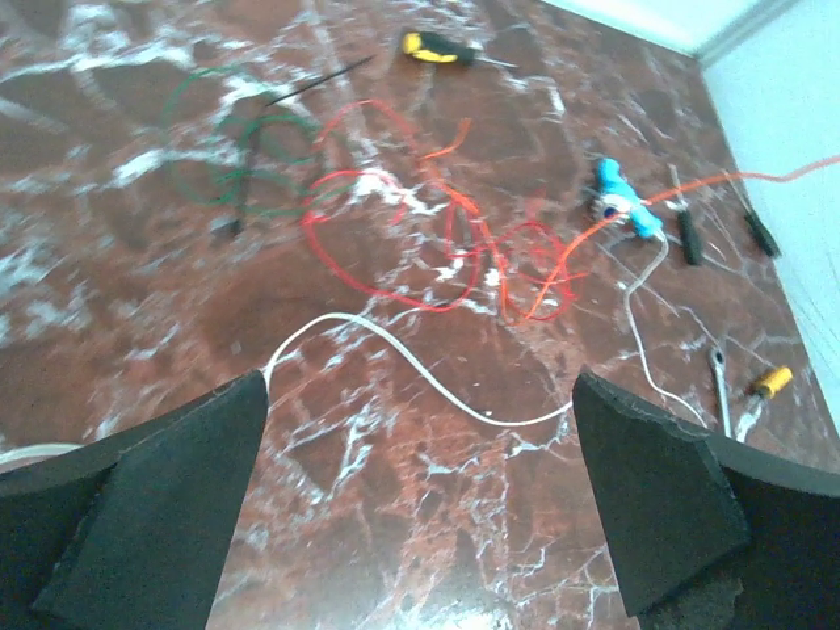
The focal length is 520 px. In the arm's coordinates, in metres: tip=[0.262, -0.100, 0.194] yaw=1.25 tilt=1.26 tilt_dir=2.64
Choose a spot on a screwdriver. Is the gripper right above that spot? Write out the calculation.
Screwdriver: pixel (429, 46)
Going straight down, the gripper lands at: (253, 439)
Gap right in the image ~ 0.118 m
Gap up in the image ~ 0.362 m
Image right, in the arm's axes = (cos(yaw), sin(yaw)) = (cos(1.25), sin(1.25)) = (0.315, 0.949)
Image up, in the arm's axes = (-sin(yaw), cos(yaw)) = (-0.949, 0.315)
Move = gap right * image right + gap up * image up = 0.118 * (0.315, 0.949) + 0.362 * (-0.949, 0.315) = (-0.306, 0.226) m
Goal = tip + move = (0.262, -0.100) + (-0.306, 0.226) = (-0.044, 0.126) m
Length of the move = sqrt((-0.306)**2 + 0.226**2) = 0.380 m
Lined up (within 0.02 m)? 0.380 >= 0.02, so no
